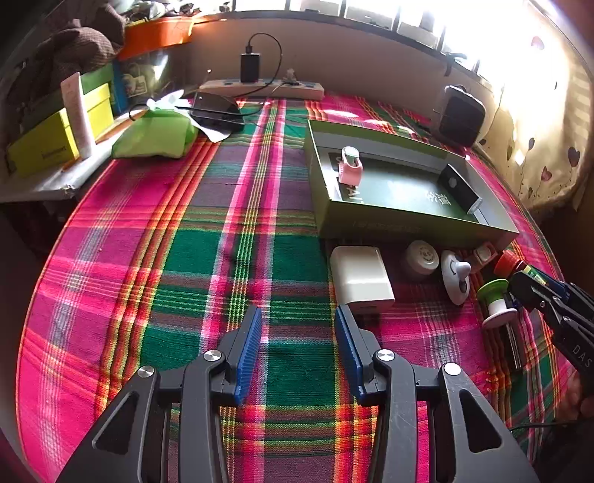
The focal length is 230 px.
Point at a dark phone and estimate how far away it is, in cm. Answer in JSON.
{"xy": [217, 106], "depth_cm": 27.3}
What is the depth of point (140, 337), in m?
0.107
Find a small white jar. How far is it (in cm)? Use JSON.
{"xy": [421, 256], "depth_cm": 14.6}
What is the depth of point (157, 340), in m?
0.109
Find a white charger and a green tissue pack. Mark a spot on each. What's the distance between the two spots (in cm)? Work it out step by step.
White charger: pixel (360, 277), depth ≈ 13.0 cm
Green tissue pack: pixel (156, 135), depth ≈ 18.3 cm
Difference across the image ≈ 22.9 cm
Depth difference = 18.3 − 13.0 = 5.3 cm
Distance = √(difference across the image² + depth difference²) = √(22.9² + 5.3²) = 23.5 cm
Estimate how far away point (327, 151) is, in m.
0.244
